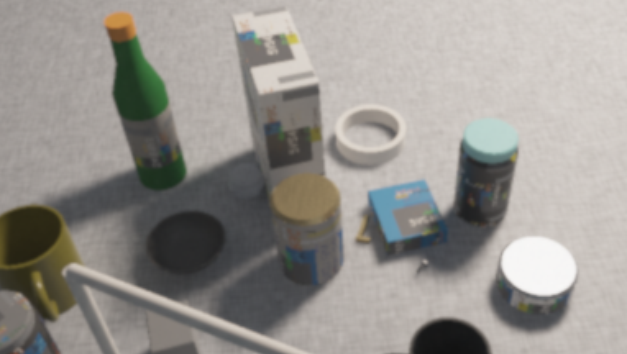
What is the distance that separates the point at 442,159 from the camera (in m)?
0.964

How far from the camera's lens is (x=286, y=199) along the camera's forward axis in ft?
2.564

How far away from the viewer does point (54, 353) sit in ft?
2.513

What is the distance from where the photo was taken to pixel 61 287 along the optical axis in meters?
0.811

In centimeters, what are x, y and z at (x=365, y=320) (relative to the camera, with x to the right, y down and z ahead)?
(5.6, 15.4, 80.1)

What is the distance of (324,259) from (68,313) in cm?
28.4

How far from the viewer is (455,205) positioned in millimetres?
884

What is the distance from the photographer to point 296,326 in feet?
2.628

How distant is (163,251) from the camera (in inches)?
34.50

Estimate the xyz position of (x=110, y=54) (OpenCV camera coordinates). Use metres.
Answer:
(-0.304, -0.184, 1.164)

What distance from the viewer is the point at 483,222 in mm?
866

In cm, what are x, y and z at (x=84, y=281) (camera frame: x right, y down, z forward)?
(-12.3, 5.6, 41.4)

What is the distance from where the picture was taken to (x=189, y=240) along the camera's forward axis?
35.06 inches

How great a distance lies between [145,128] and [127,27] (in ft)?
0.416
